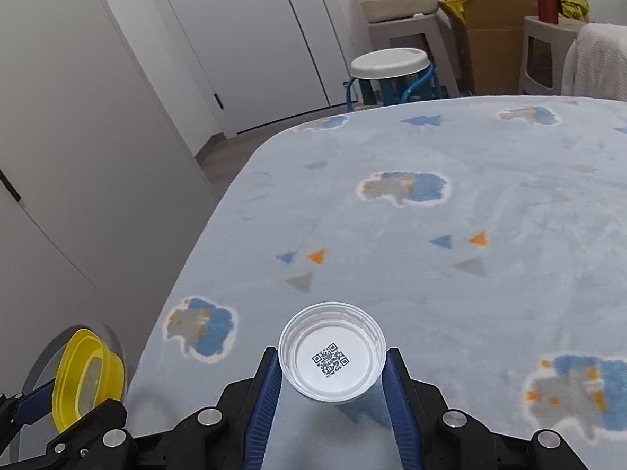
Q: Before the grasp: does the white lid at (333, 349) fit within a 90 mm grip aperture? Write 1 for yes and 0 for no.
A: 1
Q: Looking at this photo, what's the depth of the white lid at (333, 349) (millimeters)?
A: 125 mm
